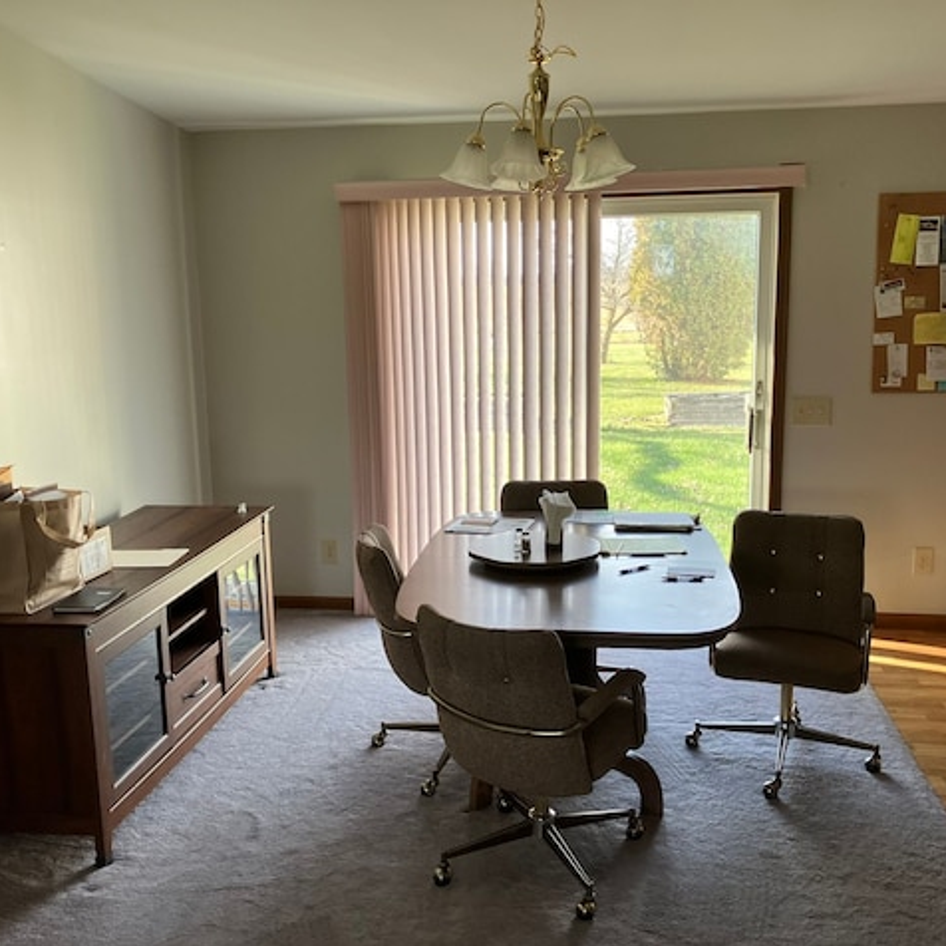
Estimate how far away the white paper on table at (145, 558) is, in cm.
319.1
